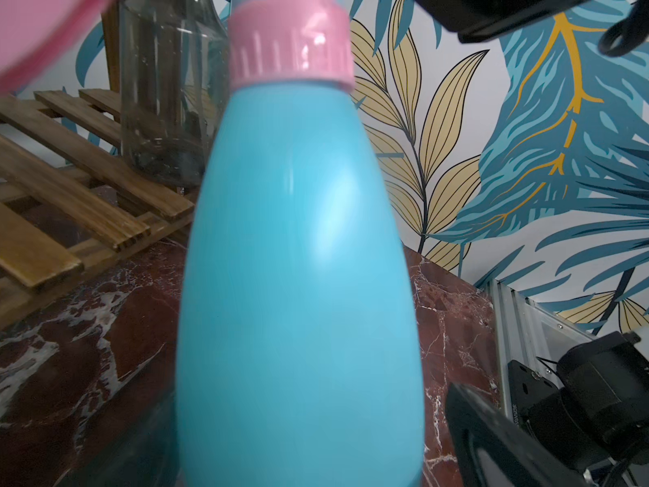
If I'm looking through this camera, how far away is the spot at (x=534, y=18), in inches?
3.5 inches
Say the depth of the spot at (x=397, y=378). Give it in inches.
2.5 inches
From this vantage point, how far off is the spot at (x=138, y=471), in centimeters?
7.1 centimeters
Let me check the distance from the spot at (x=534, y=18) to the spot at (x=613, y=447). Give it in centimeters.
36.5 centimeters
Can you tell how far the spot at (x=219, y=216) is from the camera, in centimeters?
6.2 centimeters
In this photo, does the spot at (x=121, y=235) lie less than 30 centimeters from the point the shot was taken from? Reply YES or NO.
YES
